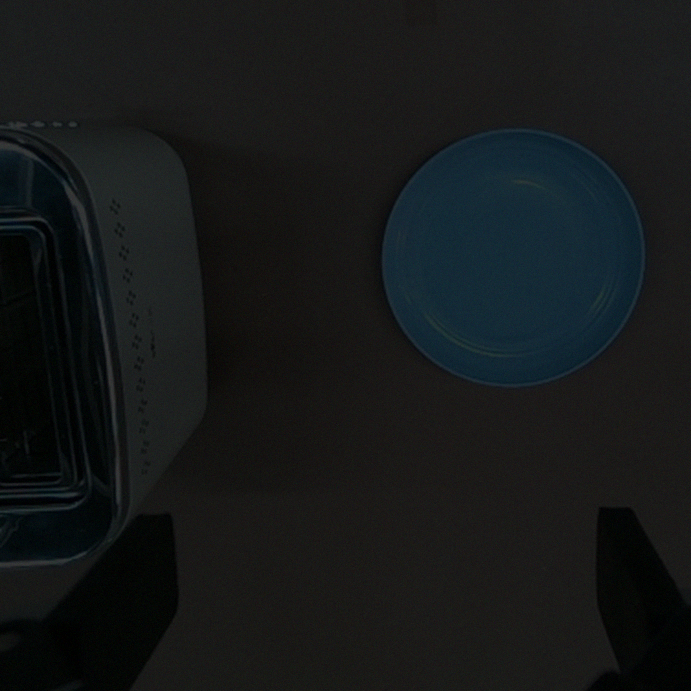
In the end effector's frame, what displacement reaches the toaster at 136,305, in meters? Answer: 0.163 m left, 0.013 m up, 0.248 m forward
